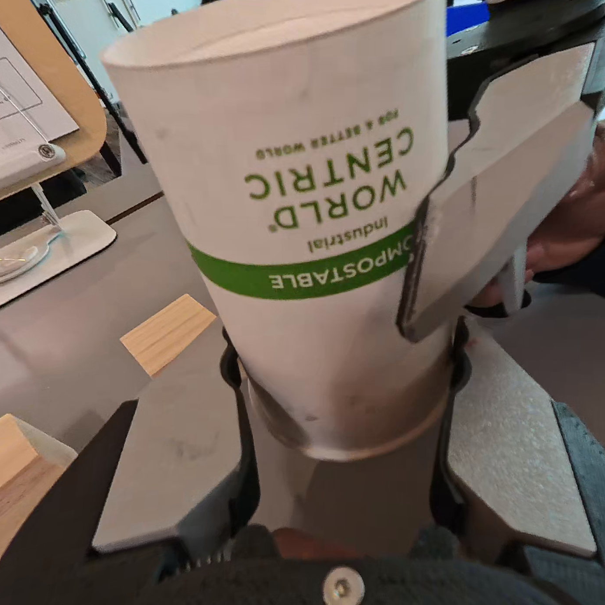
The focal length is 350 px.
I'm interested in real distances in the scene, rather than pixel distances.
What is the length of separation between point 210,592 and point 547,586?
50 millimetres

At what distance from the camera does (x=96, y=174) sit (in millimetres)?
3651

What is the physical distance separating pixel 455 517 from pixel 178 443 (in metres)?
0.061

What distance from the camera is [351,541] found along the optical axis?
15.3cm

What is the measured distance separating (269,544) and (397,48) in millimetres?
80

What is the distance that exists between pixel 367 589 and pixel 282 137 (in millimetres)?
68

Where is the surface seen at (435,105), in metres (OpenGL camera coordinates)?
(0.025, 0.036, -0.067)

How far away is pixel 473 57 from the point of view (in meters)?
0.125

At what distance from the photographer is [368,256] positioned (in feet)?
0.235

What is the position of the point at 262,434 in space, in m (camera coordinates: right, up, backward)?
(-0.022, -0.083, -0.213)

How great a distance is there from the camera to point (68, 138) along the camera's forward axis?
41.2 centimetres

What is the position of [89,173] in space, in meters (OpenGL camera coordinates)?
(-1.900, 1.139, -3.732)

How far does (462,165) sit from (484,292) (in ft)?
0.367

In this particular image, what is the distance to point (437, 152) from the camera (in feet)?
0.235

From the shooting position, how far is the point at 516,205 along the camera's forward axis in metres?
0.067

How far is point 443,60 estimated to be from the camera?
6.7 cm

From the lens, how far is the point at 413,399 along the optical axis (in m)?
0.100

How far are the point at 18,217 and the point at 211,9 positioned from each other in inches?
77.66
